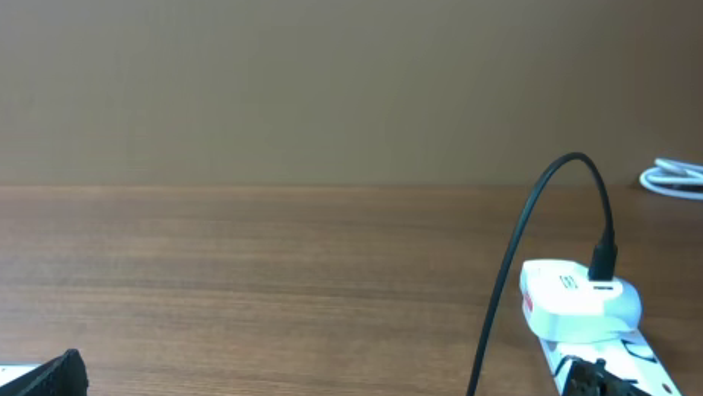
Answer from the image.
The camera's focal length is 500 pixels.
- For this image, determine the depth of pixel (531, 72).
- ~580 mm
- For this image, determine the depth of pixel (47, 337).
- ~383 mm
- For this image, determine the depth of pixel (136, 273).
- ~466 mm
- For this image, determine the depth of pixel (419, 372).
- ~349 mm
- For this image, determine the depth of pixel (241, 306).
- ~418 mm
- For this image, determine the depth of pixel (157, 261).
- ~486 mm
